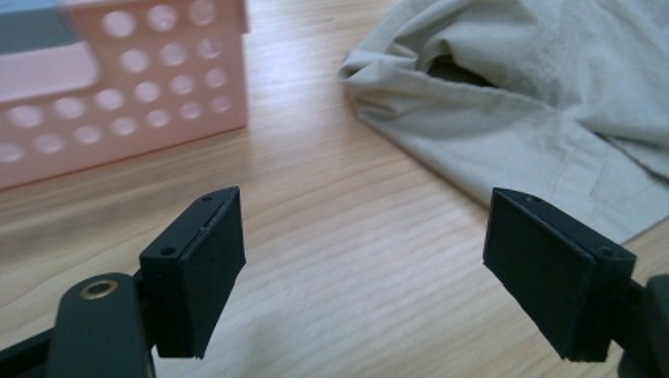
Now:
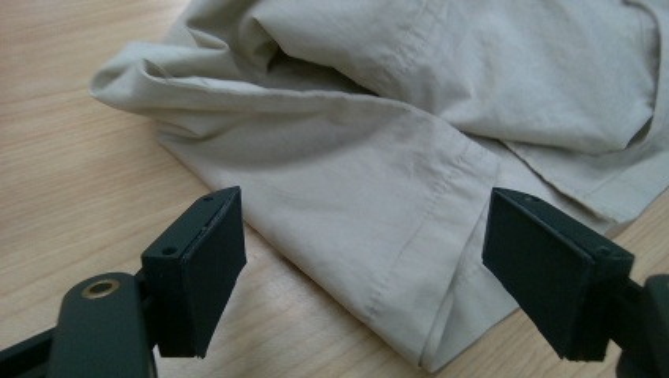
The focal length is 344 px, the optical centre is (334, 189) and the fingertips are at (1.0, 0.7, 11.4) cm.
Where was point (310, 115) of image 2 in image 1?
[471, 106]
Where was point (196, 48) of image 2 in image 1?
[397, 55]
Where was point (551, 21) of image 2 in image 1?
[645, 52]
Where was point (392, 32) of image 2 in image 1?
[537, 53]
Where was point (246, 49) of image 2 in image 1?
[423, 60]
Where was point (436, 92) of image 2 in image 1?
[560, 96]
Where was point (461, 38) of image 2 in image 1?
[577, 62]
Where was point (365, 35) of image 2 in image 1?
[520, 54]
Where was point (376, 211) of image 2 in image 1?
[522, 171]
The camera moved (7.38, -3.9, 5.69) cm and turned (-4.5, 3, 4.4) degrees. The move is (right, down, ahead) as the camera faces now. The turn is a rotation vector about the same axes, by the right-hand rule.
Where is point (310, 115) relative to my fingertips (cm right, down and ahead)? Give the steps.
Match in image 1: (471, 106)
Lens distortion: small
Without the rotation = (471, 106) rotated by (4.5, -3, -4.4) degrees = (446, 69)
Shift in x = 446 - 310 = 136 px
Pixels from centre = 446 - 334 = 112 px
Depth = (focal length * move right - pixels from centre * move ahead) / shift = (344 * 7.38 - 112 * 5.69) / 136 = (2538.72 - 637.28) / 136 = 1901.44 / 136 = 14.0 cm
Right of the camera = (x - centre x) * depth / focal length = (310 - 334) * 14.0 / 344 = -1.0 cm
Down from the camera = (y - centre y) * depth / focal length = (115 - 189) * 14.0 / 344 = -3.0 cm
From the fingertips = (right, down, depth) - fingertips = (-1.0, -3.0, 14.0) - (1.0, 0.7, 11.4) = (-2.0, -3.7, 2.6) cm
Between the fingers? no
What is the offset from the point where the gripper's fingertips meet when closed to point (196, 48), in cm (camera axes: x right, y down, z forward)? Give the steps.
Match in image 1: (397, 55)
Lens distortion: small
Without the rotation = (397, 55) rotated by (4.5, -3, -4.4) degrees = (369, 20)
Shift in x = 369 - 196 = 173 px
Pixels from centre = 369 - 334 = 35 px
Depth = (focal length * move right - pixels from centre * move ahead) / shift = (344 * 7.38 - 35 * 5.69) / 173 = (2538.72 - 199.15) / 173 = 2339.57 / 173 = 13.5 cm
Right of the camera = (x - centre x) * depth / focal length = (196 - 334) * 13.5 / 344 = -5.4 cm
Down from the camera = (y - centre y) * depth / focal length = (48 - 189) * 13.5 / 344 = -5.5 cm
From the fingertips = (right, down, depth) - fingertips = (-5.4, -5.5, 13.5) - (1.0, 0.7, 11.4) = (-6.4, -6.2, 2.1) cm
Between the fingers? no
